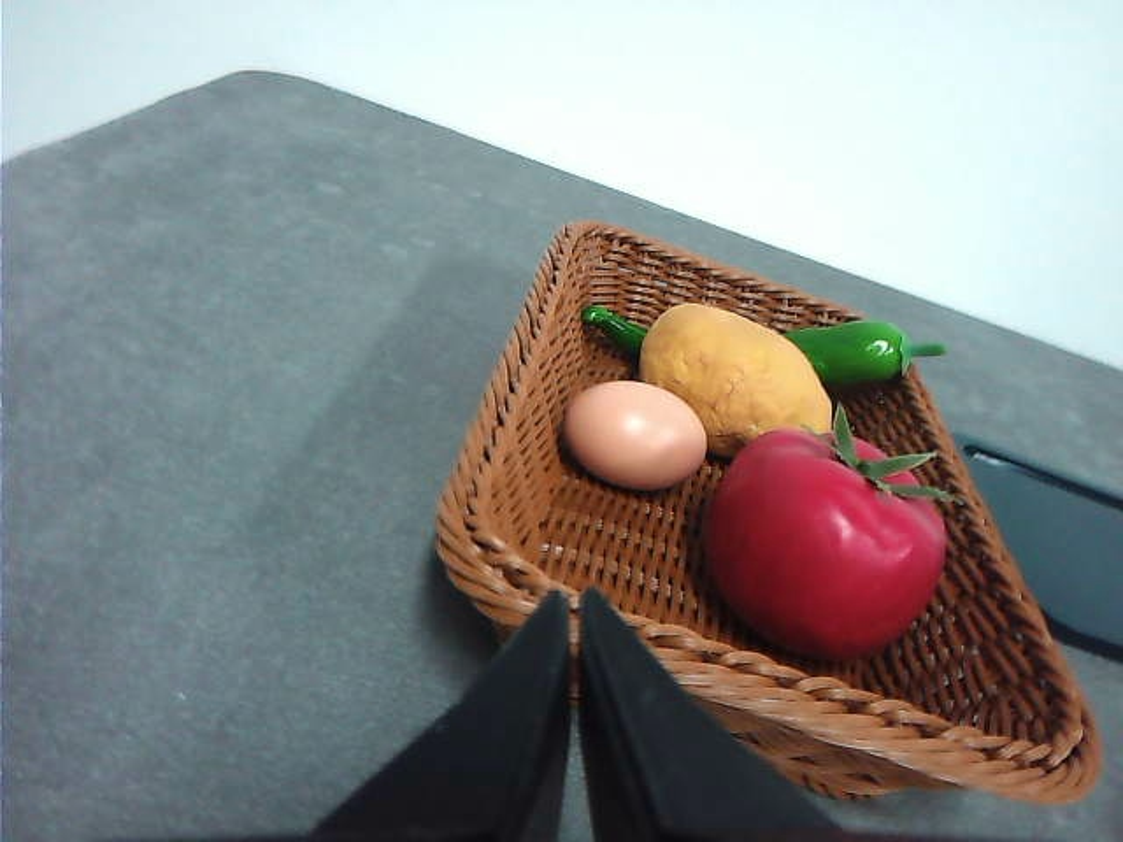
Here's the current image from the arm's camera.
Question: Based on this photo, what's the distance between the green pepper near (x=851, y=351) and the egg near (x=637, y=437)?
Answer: I get 5.8 inches.

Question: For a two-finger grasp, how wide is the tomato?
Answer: 3.0 inches wide.

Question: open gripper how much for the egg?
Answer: That'd be about 2.3 inches.

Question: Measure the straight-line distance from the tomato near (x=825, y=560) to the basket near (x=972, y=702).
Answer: They're about 2.6 inches apart.

